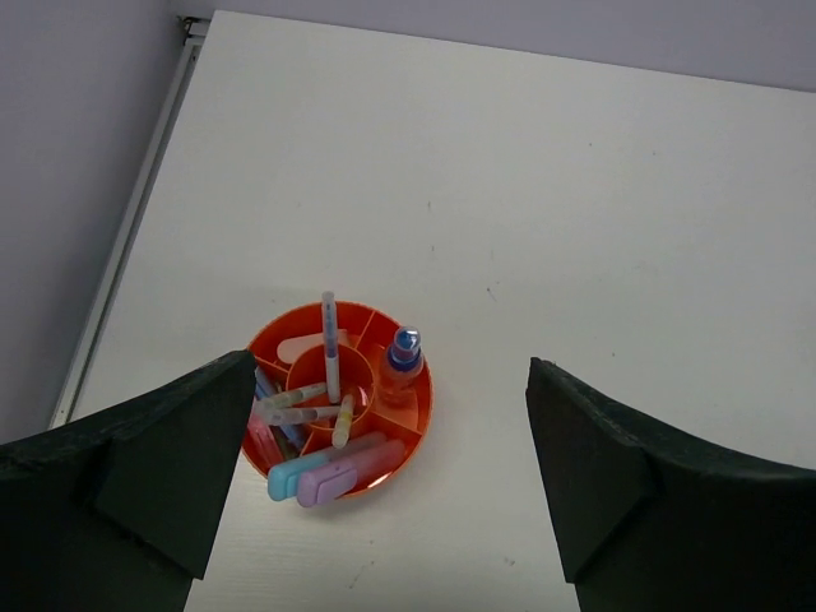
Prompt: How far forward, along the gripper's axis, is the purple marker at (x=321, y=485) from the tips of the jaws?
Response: 35 millimetres.

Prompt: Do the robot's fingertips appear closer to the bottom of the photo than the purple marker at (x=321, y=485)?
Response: No.

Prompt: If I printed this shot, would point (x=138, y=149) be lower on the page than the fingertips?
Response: No.

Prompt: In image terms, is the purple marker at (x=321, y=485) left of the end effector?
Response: Yes.

